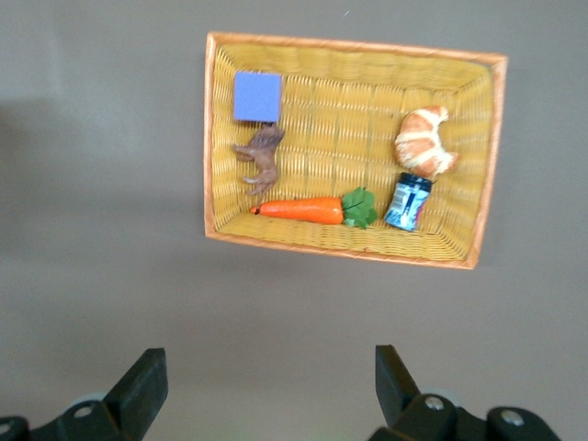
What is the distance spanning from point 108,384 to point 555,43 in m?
0.910

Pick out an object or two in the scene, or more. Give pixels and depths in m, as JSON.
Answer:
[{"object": "yellow basket", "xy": [349, 253], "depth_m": 0.512}]

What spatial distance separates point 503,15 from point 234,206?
1.553 ft

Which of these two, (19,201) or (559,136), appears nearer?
(559,136)

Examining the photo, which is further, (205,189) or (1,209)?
(1,209)

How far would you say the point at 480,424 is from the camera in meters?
0.101

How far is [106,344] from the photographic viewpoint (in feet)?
2.083

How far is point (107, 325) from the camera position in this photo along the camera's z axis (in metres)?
0.629

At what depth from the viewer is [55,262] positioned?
24.27 inches

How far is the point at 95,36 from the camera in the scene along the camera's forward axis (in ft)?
1.793

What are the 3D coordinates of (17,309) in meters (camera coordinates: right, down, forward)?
(-0.503, 0.158, 0.637)

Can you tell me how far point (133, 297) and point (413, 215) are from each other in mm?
484

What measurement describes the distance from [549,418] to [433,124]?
52.9 cm

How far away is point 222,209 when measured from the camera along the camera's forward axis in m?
0.531

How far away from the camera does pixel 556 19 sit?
49.0 cm

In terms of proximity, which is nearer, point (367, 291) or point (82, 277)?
point (367, 291)

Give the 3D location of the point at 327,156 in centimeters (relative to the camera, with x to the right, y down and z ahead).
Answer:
(4.8, -10.0, 54.4)

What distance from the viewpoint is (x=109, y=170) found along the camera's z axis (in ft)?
1.906
